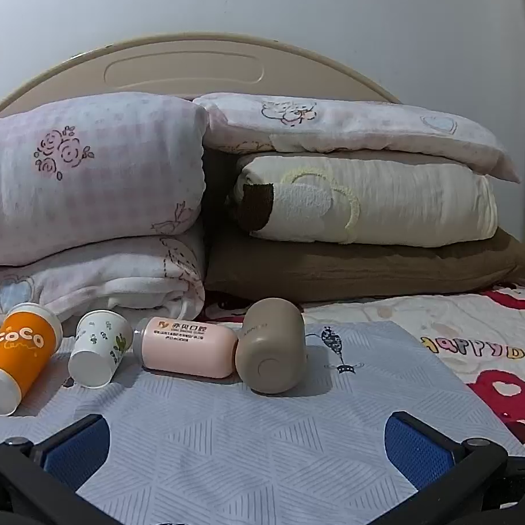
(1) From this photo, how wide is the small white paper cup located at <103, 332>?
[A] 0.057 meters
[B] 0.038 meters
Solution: A
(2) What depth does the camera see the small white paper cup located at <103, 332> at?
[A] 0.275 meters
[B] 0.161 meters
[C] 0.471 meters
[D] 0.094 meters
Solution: C
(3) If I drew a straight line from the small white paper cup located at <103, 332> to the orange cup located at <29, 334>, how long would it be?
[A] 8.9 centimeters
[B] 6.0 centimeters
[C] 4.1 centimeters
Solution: A
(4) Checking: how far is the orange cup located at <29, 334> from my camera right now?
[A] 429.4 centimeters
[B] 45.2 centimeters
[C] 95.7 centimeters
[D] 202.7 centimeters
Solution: B
